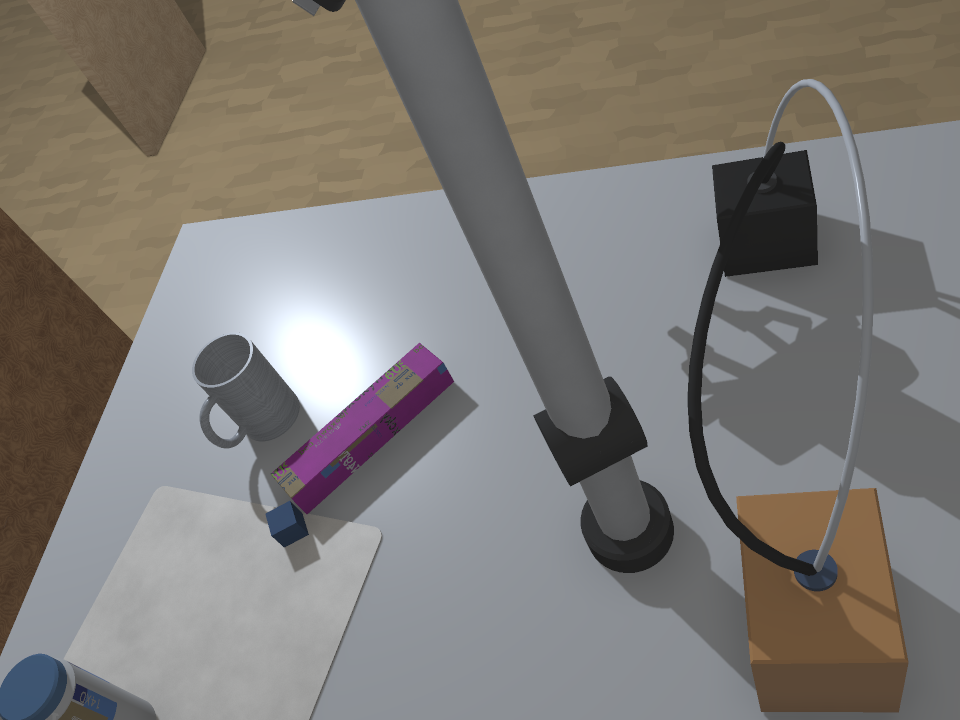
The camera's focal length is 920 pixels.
[request] From this vantage point, how far off is the cube near 286,524?
[reply] Somewhere near 910 mm.
[request] What distance is the spot at pixel 331,191 from the camera at?
[reply] About 2285 mm from the camera.
[request] Checking: how far is the box near 362,428 from the spot at pixel 94,701?
[reply] Best guess: 342 mm.
